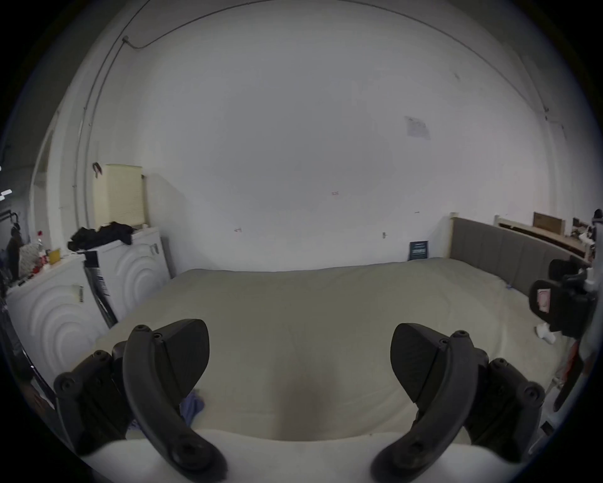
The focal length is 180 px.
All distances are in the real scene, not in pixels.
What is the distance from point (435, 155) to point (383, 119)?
19.00 inches

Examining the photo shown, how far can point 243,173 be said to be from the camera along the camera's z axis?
3.400ft

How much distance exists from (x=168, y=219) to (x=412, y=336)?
1.514m

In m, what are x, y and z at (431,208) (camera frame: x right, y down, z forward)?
(0.959, -0.254, 1.076)

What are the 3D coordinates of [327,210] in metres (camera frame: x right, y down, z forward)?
(0.160, -0.199, 1.092)

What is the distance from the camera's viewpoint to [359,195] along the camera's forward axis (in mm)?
1067

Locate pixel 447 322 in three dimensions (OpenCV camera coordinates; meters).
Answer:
(0.534, 0.295, 0.467)

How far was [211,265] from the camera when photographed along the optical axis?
3.893 feet

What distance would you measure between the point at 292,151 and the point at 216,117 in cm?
60.7

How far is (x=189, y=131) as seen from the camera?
0.948m

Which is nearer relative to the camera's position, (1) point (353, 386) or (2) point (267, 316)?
(1) point (353, 386)

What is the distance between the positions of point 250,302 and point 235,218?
1.974 ft

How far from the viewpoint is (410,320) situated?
533mm

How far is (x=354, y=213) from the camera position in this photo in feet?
3.595

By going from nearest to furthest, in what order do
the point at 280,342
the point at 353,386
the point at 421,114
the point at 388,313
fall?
the point at 353,386
the point at 280,342
the point at 388,313
the point at 421,114

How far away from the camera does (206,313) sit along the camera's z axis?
64.3 cm

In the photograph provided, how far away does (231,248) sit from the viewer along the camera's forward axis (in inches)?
45.45

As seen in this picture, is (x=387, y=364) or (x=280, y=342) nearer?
(x=387, y=364)

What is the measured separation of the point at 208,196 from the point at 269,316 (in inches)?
35.17

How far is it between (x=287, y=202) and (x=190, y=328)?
105.2 cm

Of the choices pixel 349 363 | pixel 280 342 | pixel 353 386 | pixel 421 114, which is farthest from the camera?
pixel 421 114

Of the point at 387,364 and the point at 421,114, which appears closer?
the point at 387,364

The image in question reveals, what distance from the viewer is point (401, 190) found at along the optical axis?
3.460 ft
